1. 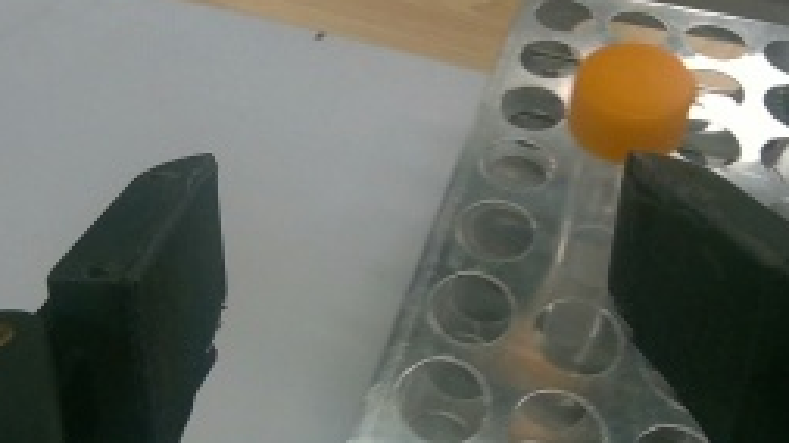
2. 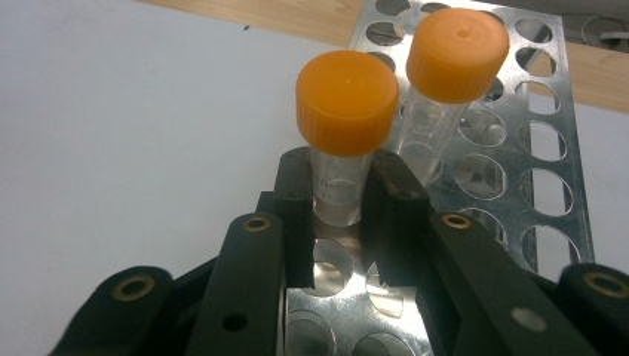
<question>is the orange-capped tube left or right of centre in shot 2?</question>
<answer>right</answer>
